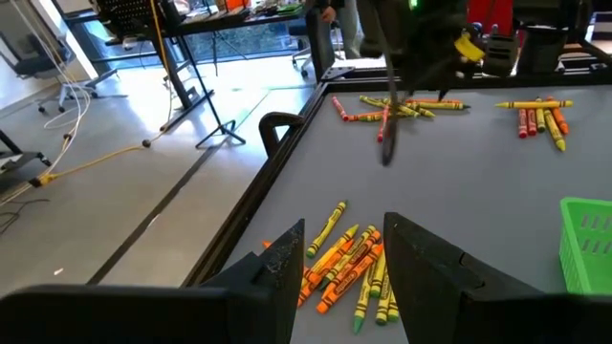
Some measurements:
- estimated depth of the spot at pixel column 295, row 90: 2794 millimetres
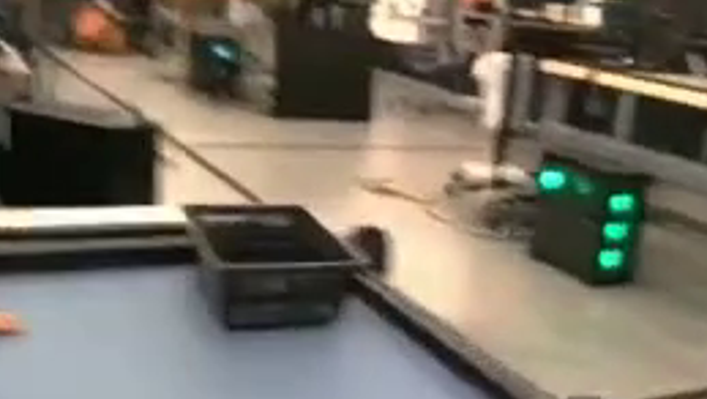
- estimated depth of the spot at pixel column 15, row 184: 2507 millimetres
